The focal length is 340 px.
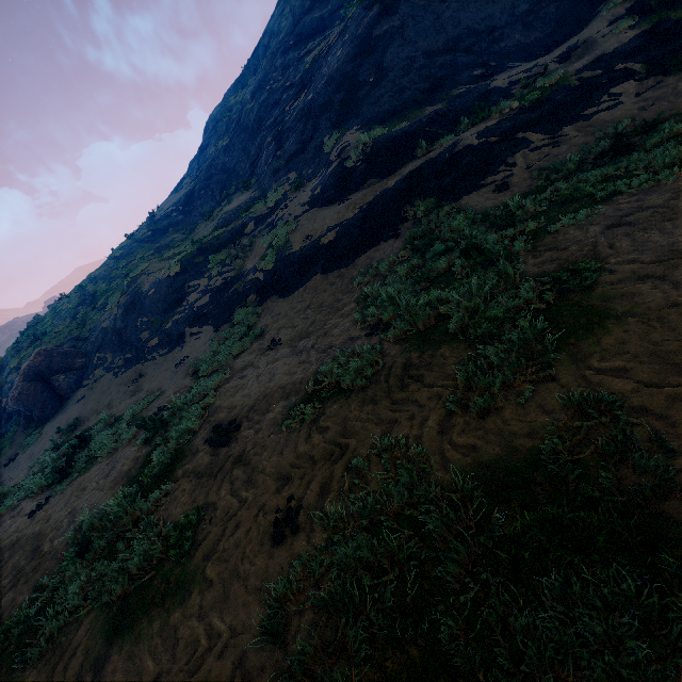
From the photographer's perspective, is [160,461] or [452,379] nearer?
[452,379]

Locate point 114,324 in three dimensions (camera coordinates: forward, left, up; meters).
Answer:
(17.88, 11.87, 0.87)

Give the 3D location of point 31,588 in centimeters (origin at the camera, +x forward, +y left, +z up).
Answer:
(499, 453, -362)

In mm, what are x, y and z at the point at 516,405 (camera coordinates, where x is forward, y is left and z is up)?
(3131, -1609, -592)

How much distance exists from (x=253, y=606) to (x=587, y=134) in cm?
1143

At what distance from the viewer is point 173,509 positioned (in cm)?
474

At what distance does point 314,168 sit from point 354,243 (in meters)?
7.40

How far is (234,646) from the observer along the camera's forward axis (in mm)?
2627

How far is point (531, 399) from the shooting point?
10.2 feet

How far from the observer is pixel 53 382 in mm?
16500

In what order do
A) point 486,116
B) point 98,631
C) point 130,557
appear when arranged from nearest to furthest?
point 98,631, point 130,557, point 486,116

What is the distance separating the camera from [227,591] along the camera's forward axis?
3105 mm

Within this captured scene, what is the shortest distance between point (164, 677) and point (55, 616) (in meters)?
2.41

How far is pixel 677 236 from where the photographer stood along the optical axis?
3.94 meters

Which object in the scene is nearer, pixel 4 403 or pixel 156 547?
pixel 156 547

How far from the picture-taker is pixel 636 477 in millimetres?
2145

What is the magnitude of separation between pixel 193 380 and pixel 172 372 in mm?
2808

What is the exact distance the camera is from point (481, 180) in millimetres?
9406

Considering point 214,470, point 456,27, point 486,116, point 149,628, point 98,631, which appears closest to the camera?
point 149,628

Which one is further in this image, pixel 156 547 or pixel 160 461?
pixel 160 461

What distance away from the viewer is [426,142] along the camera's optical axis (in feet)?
40.3

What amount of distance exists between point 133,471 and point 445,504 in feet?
21.2

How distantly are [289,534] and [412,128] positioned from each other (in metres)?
13.8
